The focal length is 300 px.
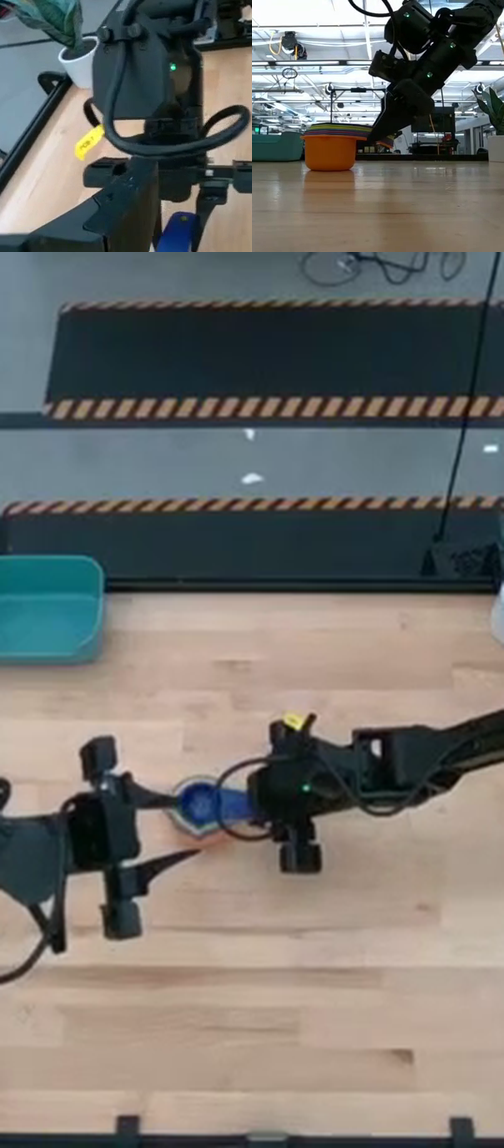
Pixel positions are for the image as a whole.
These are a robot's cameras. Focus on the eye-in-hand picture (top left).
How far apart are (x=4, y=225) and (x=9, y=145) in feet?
6.05

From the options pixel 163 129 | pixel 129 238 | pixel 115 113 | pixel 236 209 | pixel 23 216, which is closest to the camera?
pixel 129 238

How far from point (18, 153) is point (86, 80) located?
204 mm

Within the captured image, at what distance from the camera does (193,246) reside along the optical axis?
0.31m

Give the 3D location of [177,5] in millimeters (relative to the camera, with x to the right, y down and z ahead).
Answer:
(44, -103, 254)

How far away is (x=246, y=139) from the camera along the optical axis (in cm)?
44.4

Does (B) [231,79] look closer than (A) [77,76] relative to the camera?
Yes

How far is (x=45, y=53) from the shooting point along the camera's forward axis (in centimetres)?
316.4

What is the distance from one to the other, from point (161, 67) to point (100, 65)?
0.160 ft

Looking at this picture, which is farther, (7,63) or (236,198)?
(7,63)

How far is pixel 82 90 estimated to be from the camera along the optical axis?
716 mm

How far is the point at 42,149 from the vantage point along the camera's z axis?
2.032ft

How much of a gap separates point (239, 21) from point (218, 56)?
83 mm

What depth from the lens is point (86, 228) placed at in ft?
0.21

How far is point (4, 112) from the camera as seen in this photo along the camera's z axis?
8.632 ft

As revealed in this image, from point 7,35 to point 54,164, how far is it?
3753mm

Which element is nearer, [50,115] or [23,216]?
[23,216]

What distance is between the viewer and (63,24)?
2.073ft

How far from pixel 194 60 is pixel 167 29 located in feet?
0.14

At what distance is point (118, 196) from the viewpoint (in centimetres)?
7.7

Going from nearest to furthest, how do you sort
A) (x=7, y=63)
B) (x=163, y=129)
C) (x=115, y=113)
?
(x=115, y=113)
(x=163, y=129)
(x=7, y=63)

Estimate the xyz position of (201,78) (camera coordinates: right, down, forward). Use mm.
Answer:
(73, -46, 287)

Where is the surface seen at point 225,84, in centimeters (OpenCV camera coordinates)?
(18.6, -7.8, 54.7)
